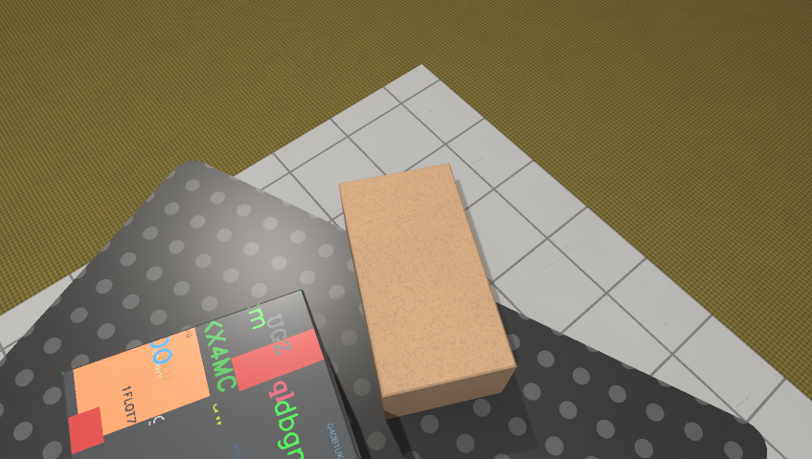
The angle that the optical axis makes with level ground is 60 degrees.
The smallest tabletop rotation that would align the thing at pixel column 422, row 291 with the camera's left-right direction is 77 degrees.
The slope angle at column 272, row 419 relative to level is 0 degrees.
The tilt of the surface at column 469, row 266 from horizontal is 0 degrees.
